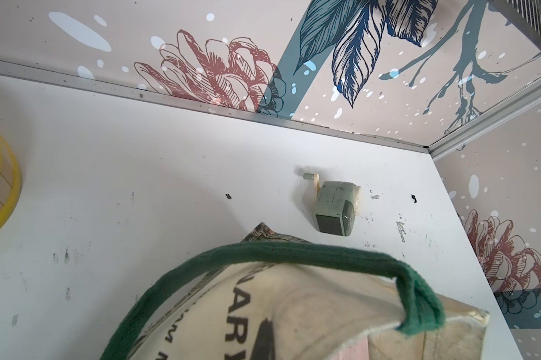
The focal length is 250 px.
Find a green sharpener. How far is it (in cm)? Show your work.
Location: (337, 210)
Edge pixels: (324, 232), (333, 181)
Apparent size = √((333 - 324)² + (232 - 181)²) = 52 px
Actual size ≈ 8.3 cm
Distance = focal length · actual size / apparent size = 250 · 8.3 / 52 = 39.9 cm
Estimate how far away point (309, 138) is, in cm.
52.9
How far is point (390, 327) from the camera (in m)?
0.089
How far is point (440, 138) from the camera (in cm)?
79.5
